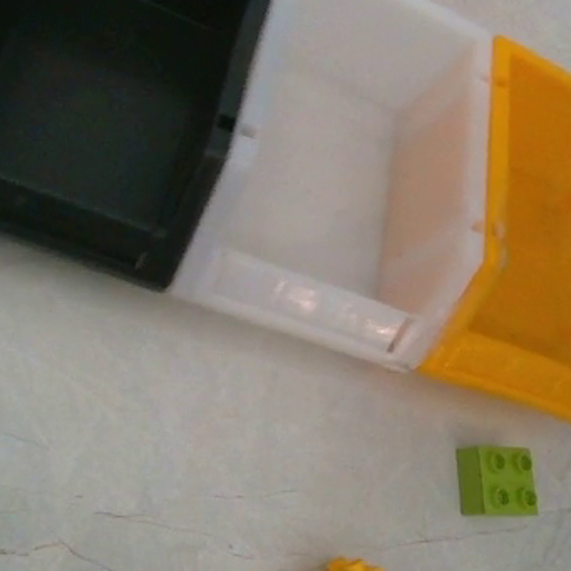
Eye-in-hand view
**Question:** Suppose the arm on whichever side of the frame is closer handles the black bin near x=79, y=52. Is that the left-side arm?
**Answer:** yes

**Question:** Suppose the green brick near x=494, y=474 gets nudged to the right in the picture; would it end up more centred?
**Answer:** no

**Question:** Is the pixel column number of the orange-yellow bin near x=548, y=332 higher than that of the image's centre column?
**Answer:** yes

